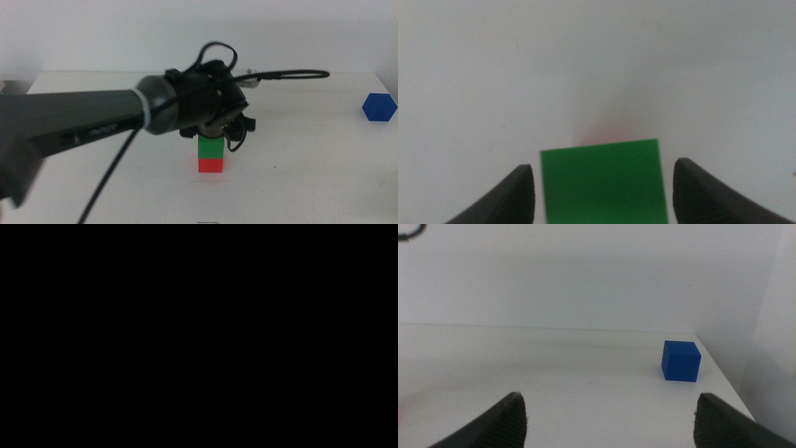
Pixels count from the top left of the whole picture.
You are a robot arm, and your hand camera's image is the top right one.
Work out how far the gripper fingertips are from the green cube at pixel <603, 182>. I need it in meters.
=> 0.006 m.
